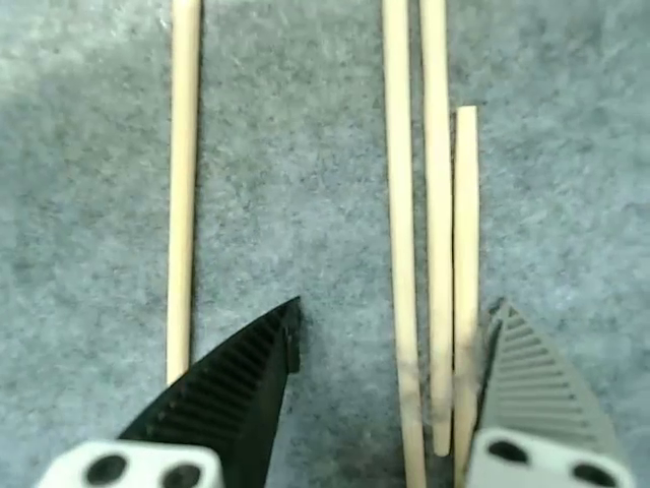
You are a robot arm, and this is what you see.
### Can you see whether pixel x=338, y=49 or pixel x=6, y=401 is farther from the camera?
It's pixel x=6, y=401.

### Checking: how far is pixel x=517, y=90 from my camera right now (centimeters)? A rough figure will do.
That's 10 cm.

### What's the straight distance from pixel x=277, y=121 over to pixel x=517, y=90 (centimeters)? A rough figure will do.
Somewhere around 5 cm.

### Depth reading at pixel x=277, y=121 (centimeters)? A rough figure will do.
The camera is 10 cm from pixel x=277, y=121.

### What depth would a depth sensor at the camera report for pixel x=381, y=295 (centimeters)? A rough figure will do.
Roughly 12 cm from the viewpoint.

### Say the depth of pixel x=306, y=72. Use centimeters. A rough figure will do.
Its depth is about 10 cm.

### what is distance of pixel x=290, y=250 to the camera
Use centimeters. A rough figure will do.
11 cm, roughly.

